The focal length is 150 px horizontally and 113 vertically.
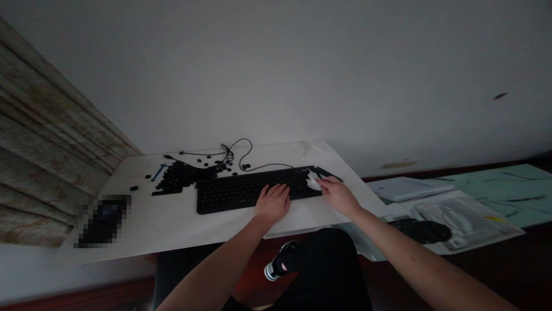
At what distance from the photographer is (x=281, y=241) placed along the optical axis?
41.12 inches

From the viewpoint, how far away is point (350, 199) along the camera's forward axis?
1.293 ft

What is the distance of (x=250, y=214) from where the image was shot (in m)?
0.412

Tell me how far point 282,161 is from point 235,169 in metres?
0.188

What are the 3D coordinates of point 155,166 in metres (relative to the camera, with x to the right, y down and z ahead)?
(-0.453, 0.057, 0.510)

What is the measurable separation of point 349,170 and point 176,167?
64.8cm

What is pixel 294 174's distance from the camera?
21.24 inches

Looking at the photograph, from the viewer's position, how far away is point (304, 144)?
67.3cm

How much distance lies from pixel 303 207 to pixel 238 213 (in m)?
0.193

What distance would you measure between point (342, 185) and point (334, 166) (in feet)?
0.648

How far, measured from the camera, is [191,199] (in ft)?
1.400

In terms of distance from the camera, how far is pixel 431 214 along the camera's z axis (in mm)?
662

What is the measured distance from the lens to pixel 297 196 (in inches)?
19.21

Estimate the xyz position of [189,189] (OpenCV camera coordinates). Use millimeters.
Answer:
(-284, 149, 456)

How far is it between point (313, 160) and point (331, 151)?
0.112 meters

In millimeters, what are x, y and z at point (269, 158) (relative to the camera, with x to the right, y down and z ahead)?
(-26, 15, 600)

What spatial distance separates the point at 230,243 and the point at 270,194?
0.590 ft

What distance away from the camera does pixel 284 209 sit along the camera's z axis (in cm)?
40.6
